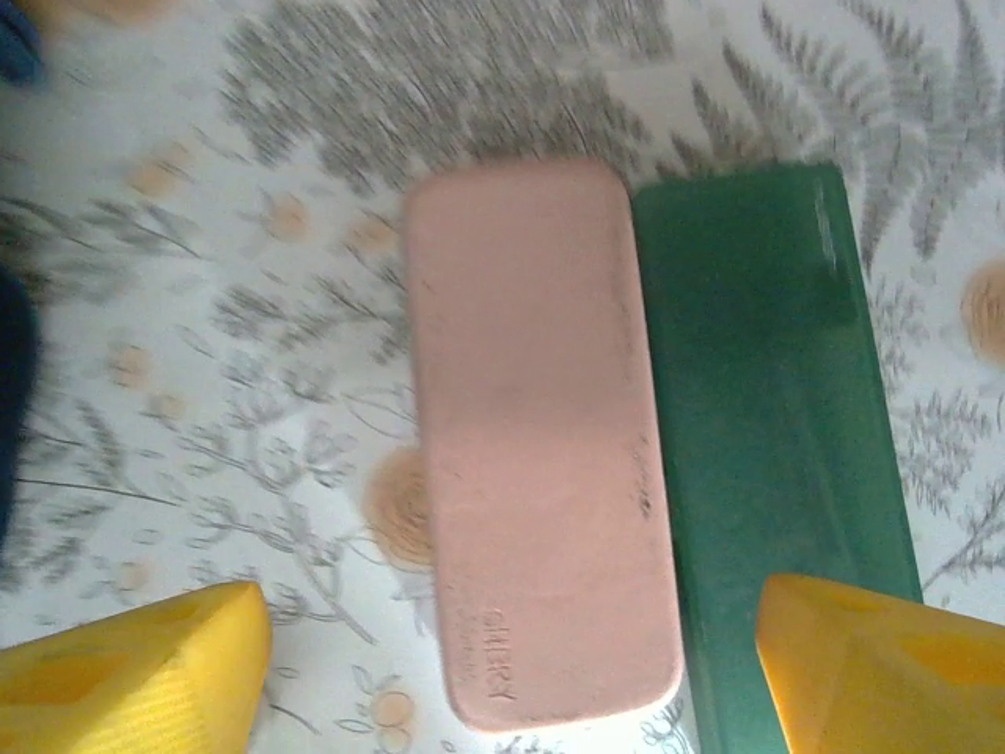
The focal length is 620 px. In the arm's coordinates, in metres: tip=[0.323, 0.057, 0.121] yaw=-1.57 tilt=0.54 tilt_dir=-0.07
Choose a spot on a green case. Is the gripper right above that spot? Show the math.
Green case: pixel (779, 462)
Going straight down, the gripper lands at: (499, 533)
Offset right in the picture ≈ 0.083 m
Offset up in the picture ≈ 0.018 m
Picture right, in the arm's axes = (cos(yaw), sin(yaw)) = (cos(-1.57), sin(-1.57)) = (0.001, -1.000)
Picture up, in the arm's axes = (-sin(yaw), cos(yaw)) = (1.000, 0.001)
Move = offset right × picture right + offset up × picture up = 0.083 × (0.001, -1.000) + 0.018 × (1.000, 0.001) = (0.018, -0.083) m
New position = tip + move = (0.323, 0.057) + (0.018, -0.083) = (0.341, -0.026) m
Length of the move = √(0.018² + (-0.083)²) = 0.085 m
Lined up (within 0.02 m)? 0.085 ≥ 0.02, so no
